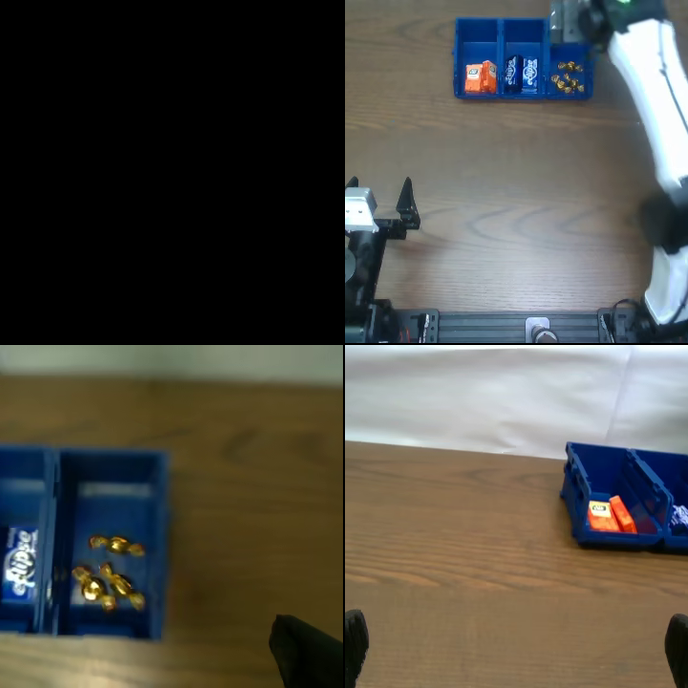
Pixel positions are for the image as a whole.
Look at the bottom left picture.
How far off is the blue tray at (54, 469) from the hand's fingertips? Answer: 0.158 meters.
